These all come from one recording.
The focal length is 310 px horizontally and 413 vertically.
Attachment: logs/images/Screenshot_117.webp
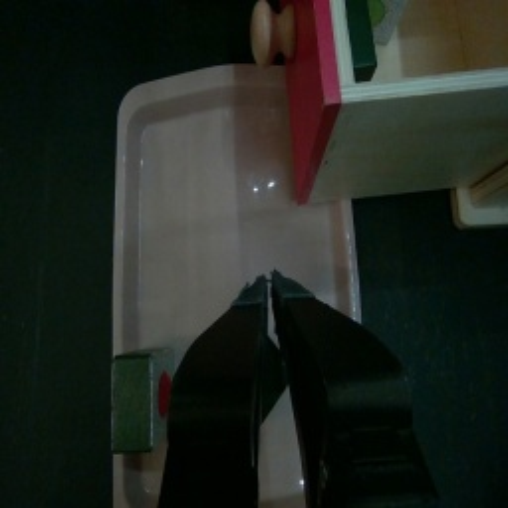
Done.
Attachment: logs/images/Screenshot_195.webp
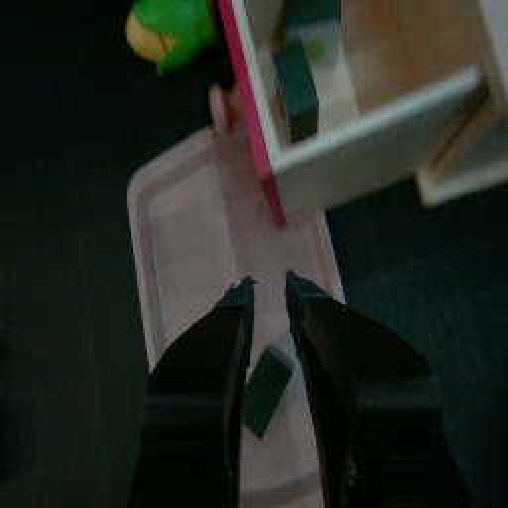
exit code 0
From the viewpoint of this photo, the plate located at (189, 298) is 240 mm away.
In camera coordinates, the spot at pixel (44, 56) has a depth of 300 mm.
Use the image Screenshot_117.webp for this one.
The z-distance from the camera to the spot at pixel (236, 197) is 202 mm.
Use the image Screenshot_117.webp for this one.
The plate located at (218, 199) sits 202 mm from the camera.
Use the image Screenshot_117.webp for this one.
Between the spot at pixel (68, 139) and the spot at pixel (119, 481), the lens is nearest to the spot at pixel (119, 481).
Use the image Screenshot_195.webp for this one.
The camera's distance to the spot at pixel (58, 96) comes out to 291 mm.
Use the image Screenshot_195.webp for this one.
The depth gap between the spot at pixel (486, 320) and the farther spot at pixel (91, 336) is 48 mm.
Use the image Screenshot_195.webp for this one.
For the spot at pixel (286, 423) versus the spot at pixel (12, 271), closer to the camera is the spot at pixel (286, 423).
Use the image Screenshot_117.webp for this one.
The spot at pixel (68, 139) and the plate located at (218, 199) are 111 mm apart.
